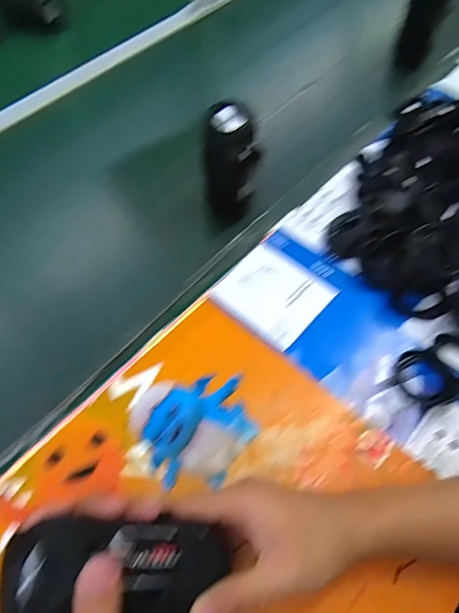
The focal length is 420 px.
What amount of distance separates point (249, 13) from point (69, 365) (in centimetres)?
86.2

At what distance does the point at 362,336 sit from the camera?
18.76 inches

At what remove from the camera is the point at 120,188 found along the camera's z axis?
1.012 meters

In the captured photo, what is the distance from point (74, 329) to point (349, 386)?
784 mm

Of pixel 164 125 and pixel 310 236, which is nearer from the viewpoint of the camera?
pixel 310 236

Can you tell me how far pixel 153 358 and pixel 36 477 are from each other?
0.162 meters

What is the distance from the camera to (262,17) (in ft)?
2.718

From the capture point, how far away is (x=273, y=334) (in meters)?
0.485

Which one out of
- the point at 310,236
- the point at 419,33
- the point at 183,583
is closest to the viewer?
the point at 183,583

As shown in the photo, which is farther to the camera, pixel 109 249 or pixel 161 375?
pixel 109 249

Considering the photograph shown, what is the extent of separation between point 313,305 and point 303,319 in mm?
23

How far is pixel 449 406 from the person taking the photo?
431 mm

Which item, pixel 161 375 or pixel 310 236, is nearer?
pixel 161 375

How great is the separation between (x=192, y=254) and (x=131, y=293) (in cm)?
18.5

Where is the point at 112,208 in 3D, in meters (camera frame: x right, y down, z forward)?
(-0.284, -0.237, 1.023)

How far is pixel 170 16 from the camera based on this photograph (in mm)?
869

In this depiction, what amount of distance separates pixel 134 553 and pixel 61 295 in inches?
33.26

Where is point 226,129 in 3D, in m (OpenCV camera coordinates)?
(-0.004, -0.206, 0.490)

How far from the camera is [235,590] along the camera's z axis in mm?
290

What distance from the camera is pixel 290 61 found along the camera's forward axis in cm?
85.5

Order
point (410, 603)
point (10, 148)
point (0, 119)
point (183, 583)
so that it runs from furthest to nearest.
1. point (10, 148)
2. point (0, 119)
3. point (410, 603)
4. point (183, 583)

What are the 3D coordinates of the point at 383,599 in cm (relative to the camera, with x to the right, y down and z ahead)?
(13.0, 24.6, 35.3)

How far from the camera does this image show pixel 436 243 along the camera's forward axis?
47.0cm
